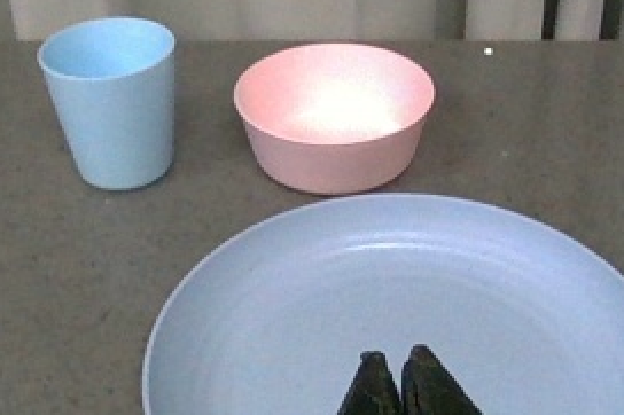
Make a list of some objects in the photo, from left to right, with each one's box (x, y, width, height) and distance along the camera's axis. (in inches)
1. light blue cup: [39, 16, 138, 174], 19.1 in
2. pink bowl: [234, 44, 202, 151], 23.4 in

